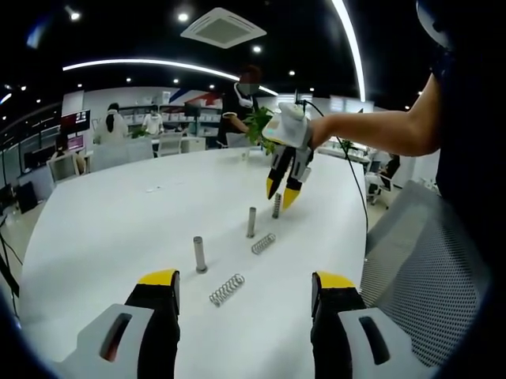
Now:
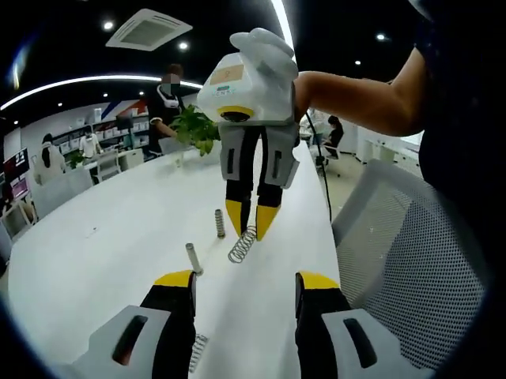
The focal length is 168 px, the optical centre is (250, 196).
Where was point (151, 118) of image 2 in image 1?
[224, 112]
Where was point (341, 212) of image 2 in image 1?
[376, 225]
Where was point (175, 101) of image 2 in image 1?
[250, 101]
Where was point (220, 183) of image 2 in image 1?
hidden
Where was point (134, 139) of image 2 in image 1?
[199, 128]
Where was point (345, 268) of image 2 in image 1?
[368, 270]
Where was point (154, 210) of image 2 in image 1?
[217, 187]
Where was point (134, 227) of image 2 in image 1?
[196, 194]
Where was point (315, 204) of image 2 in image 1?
[357, 216]
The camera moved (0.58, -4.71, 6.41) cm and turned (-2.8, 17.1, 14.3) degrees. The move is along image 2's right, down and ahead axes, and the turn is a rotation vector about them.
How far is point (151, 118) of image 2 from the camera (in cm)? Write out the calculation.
Match in image 1: (224, 112)
Lens distortion: too large to triangulate
Estimated depth ≈ 121.7 cm
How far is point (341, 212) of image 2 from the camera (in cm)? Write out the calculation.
Match in image 1: (376, 225)
Lens distortion: too large to triangulate
Estimated depth ≈ 32.2 cm
